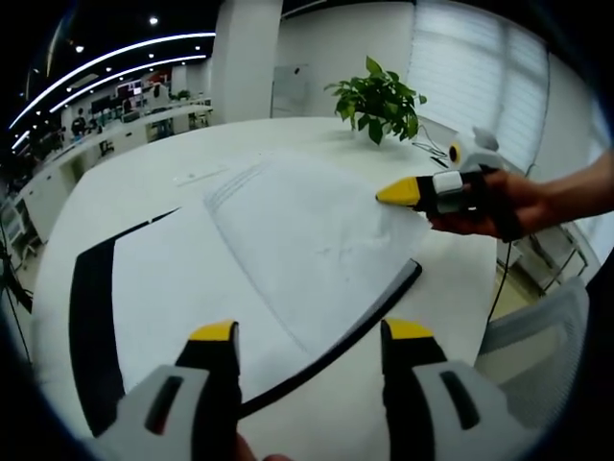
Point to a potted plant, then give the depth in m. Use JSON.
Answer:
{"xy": [380, 97], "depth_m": 0.623}

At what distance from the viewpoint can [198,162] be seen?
18.17 inches

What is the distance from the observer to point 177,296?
0.178 metres

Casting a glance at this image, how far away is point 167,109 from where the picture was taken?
2.776 metres

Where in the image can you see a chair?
(537,327)

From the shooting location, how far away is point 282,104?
3052 millimetres

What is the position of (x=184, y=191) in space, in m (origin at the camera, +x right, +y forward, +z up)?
(-0.250, 0.347, 0.078)

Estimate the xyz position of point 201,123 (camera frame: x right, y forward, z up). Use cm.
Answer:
(-256.0, 385.8, 255.5)

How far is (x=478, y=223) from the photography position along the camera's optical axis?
17.8 centimetres

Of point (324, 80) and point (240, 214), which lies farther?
point (324, 80)

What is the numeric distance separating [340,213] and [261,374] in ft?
0.623

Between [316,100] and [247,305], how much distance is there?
3.181m

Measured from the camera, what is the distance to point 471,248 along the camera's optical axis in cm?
30.6

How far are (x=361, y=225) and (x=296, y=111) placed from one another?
11.058ft

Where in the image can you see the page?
[307,230]

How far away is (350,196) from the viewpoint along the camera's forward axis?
242 mm

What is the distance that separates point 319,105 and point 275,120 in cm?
208.7

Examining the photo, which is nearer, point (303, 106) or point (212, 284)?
point (212, 284)

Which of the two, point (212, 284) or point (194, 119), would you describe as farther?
point (194, 119)

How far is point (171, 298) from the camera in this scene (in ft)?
0.574
